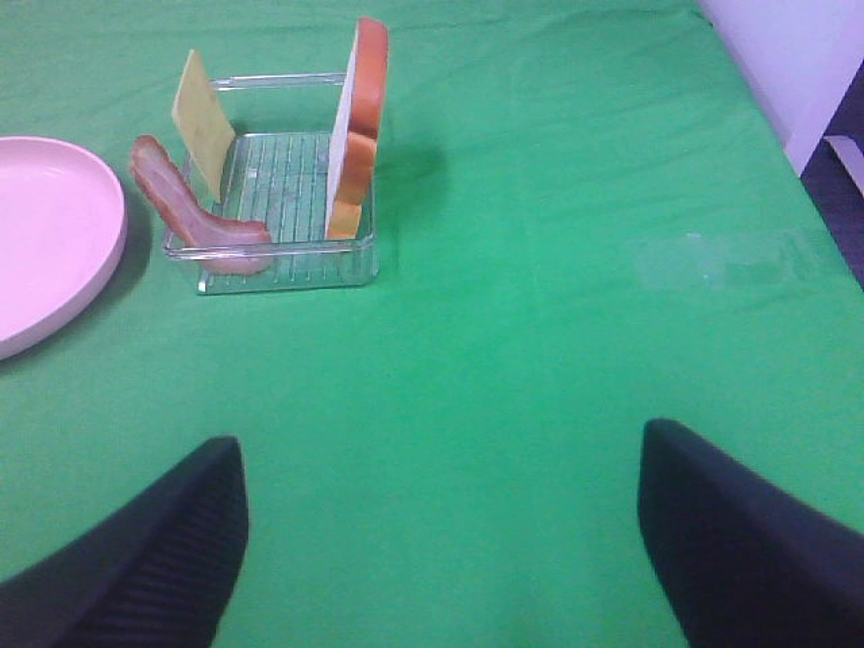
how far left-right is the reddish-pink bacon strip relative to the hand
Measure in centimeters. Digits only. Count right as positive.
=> -16.2
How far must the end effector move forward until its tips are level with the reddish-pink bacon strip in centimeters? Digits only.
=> 32.3
